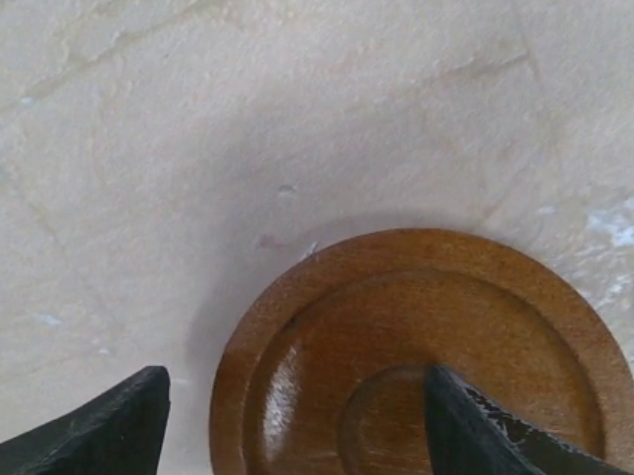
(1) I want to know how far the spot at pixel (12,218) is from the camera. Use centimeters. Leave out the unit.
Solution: 17.0
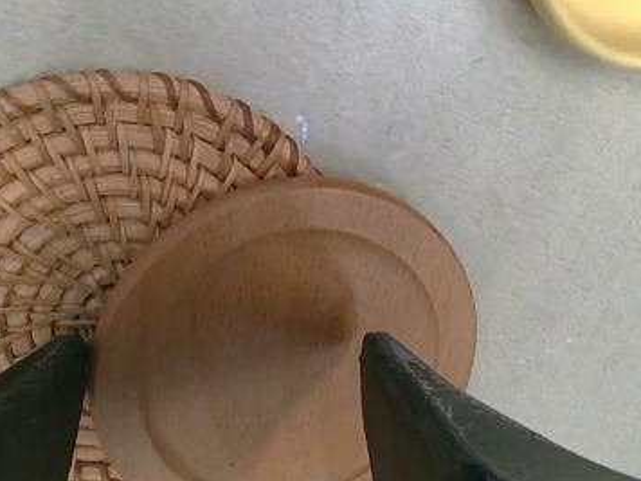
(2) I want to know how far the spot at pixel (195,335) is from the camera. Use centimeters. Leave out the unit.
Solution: 14.7
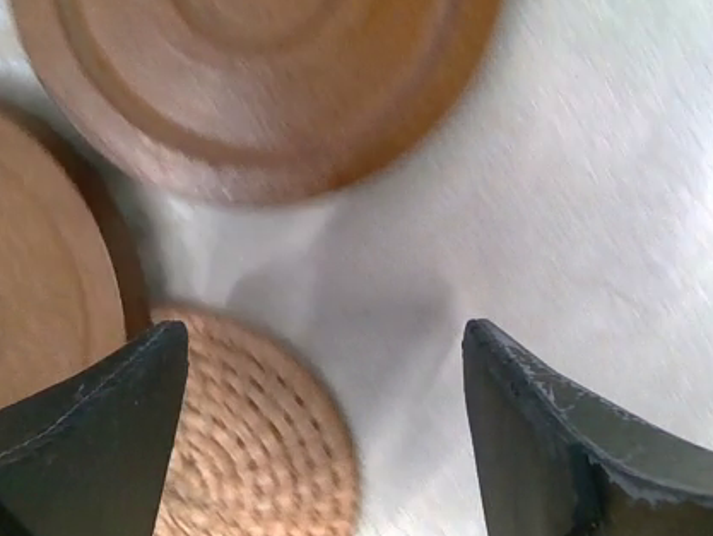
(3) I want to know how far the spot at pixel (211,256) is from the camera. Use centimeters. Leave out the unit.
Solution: 16.4
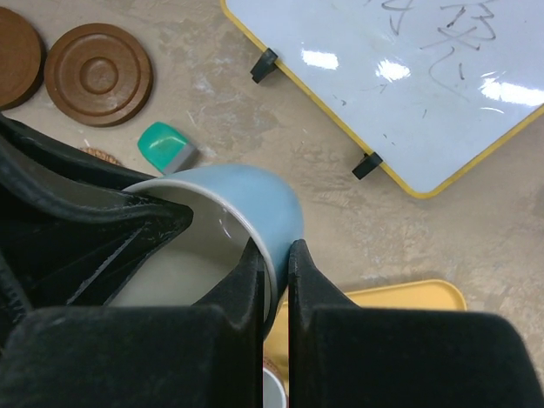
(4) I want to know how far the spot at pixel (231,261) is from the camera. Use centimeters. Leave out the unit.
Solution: 18.8
